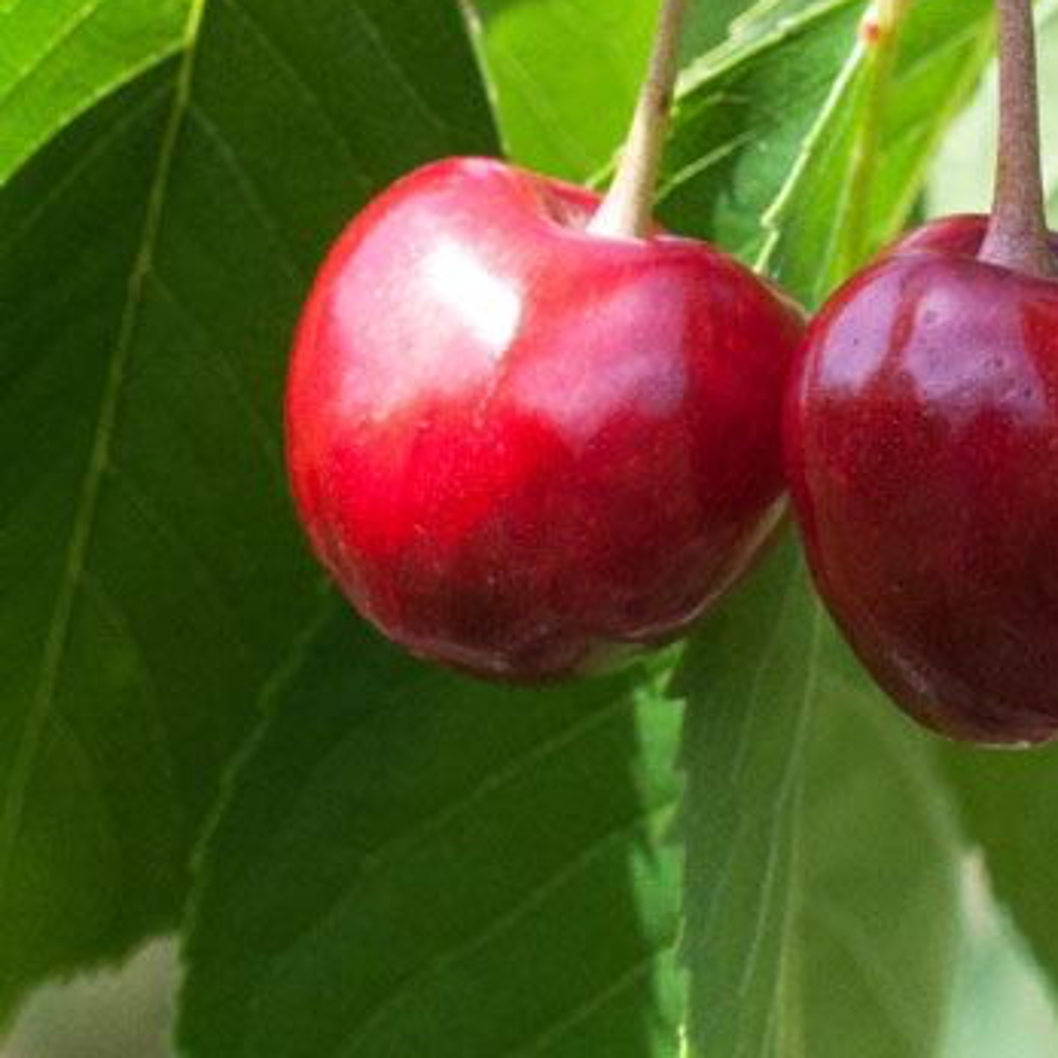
Question: What's the z-distance of the red cherry at (1016,474) from the camera?
A: 21.4 centimetres
B: 42.3 centimetres
C: 59.5 centimetres
D: 30.1 centimetres
Answer: A

Question: camera to the pair of cherries distance pls
A: 8.9 centimetres
B: 14.1 centimetres
C: 5.6 centimetres
D: 22.4 centimetres
Answer: D

Question: Who is nearer to the camera, the surface at (376,257) or the surface at (611,35)?
A: the surface at (611,35)
B: the surface at (376,257)
Answer: B

Question: Can you tell how far the surface at (367,315) is from the camera?
A: 36.0 centimetres
B: 22.9 centimetres
Answer: B

